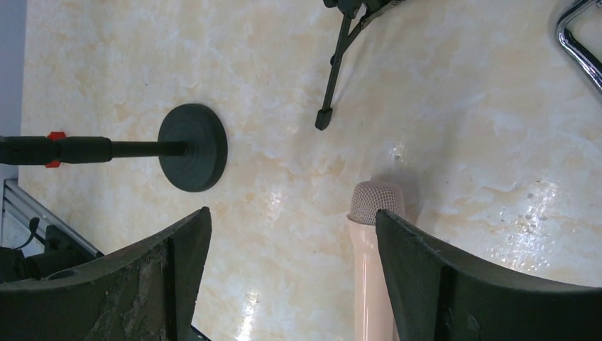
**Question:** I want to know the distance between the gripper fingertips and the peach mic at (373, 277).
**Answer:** 0.139m

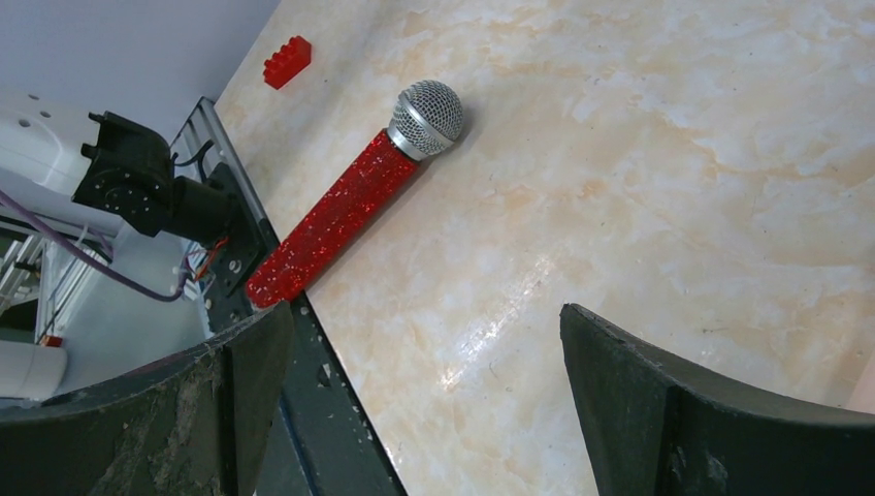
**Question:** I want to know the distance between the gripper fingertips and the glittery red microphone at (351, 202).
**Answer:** 0.206m

